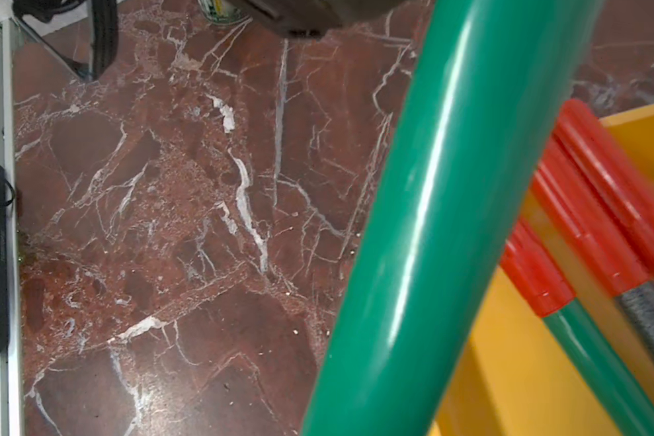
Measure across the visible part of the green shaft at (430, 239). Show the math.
Real span ≈ 2.0 cm
Endpoints: (371, 216), (495, 264)
Span in pixels = √((495 - 371)² + (264 - 216)²) = 133 px
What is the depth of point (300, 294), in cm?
36.5
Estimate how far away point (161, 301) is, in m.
0.39
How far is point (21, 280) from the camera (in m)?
0.43
